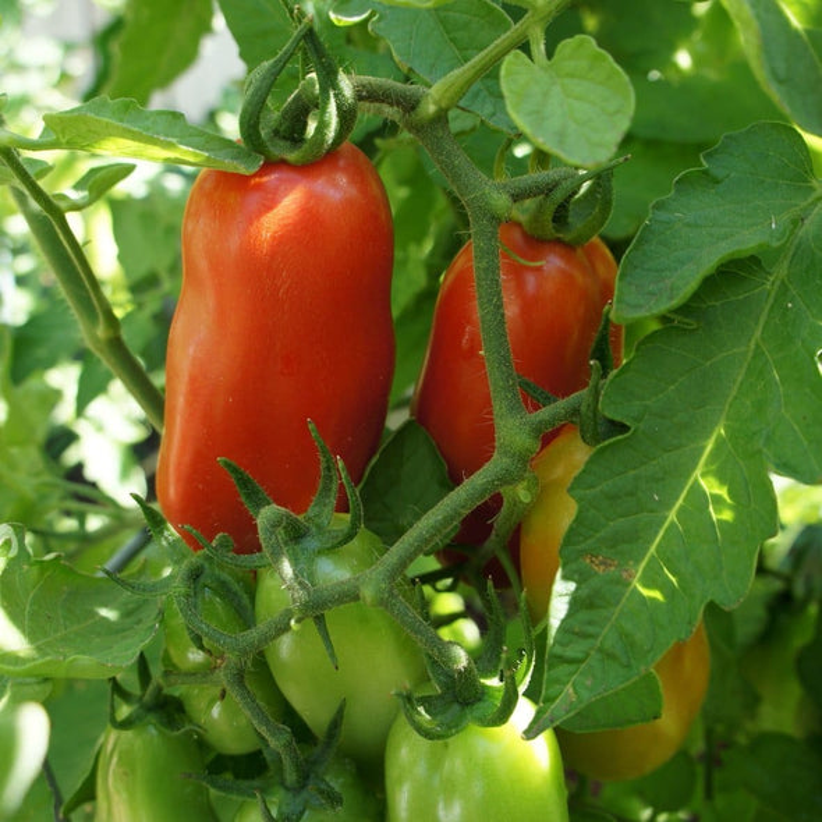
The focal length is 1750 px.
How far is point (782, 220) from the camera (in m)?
0.366
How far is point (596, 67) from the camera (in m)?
0.332
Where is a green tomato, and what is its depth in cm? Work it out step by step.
Location: (354, 648)
Opposite edges: (337, 514), (374, 762)
Apparent size = √((374 − 337)² + (762 − 514)²) = 251 px
Actual size ≈ 5.4 cm
Depth = focal length × actual size ÷ apparent size = 1750 × 5.4 ÷ 251 = 37.6 cm
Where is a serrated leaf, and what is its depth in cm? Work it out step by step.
Location: (144, 137)
Opposite edges: (43, 117), (261, 159)
Apparent size = √((261 − 43)² + (159 − 117)²) = 222 px
Actual size ≈ 4.6 cm
Depth = focal length × actual size ÷ apparent size = 1750 × 4.6 ÷ 222 = 36.3 cm
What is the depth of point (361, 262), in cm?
39.7
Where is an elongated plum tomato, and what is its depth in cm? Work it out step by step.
Location: (275, 336)
Opposite edges: (236, 548), (344, 144)
Apparent size = √((344 − 236)² + (548 − 144)²) = 418 px
Actual size ≈ 9.6 cm
Depth = focal length × actual size ÷ apparent size = 1750 × 9.6 ÷ 418 = 40.2 cm
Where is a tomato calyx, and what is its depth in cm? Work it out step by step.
Location: (474, 681)
Opposite edges: (420, 734), (528, 622)
Apparent size = √((528 − 420)² + (734 − 622)²) = 156 px
Actual size ≈ 3.2 cm
Depth = focal length × actual size ÷ apparent size = 1750 × 3.2 ÷ 156 = 35.9 cm
